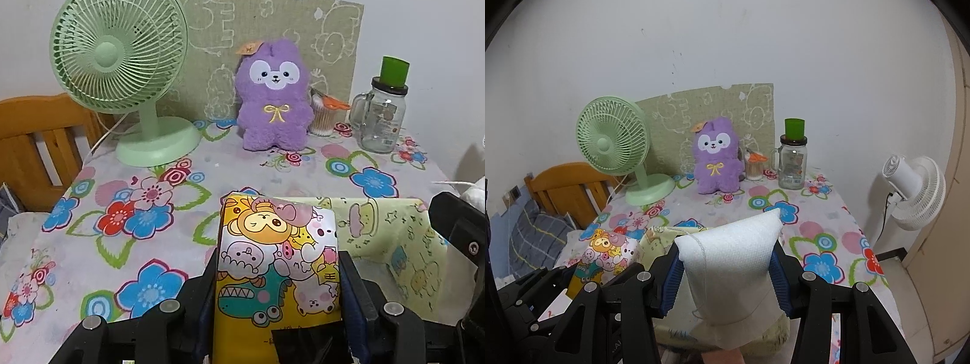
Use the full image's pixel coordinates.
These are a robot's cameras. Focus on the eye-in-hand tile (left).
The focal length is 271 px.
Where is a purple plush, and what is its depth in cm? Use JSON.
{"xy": [275, 98], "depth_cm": 45.1}
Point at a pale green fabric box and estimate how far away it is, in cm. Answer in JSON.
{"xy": [408, 243], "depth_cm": 25.2}
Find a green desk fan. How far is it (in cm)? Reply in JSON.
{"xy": [120, 50], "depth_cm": 27.1}
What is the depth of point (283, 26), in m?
0.48
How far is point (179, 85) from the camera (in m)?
0.53
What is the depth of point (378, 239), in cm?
26.9
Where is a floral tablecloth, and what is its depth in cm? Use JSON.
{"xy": [109, 230], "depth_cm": 31.0}
